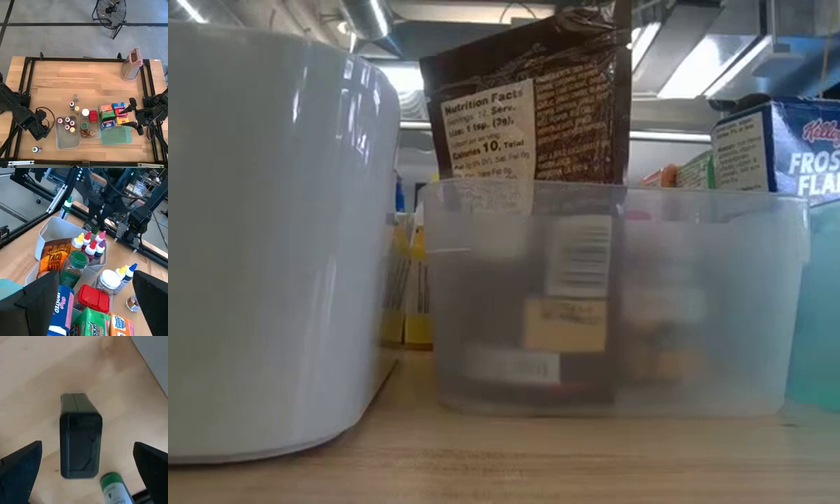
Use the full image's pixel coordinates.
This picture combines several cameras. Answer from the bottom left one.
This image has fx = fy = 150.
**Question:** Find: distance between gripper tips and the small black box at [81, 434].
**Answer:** 1.1 centimetres

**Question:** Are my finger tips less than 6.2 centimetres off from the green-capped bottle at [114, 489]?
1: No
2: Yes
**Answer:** 1

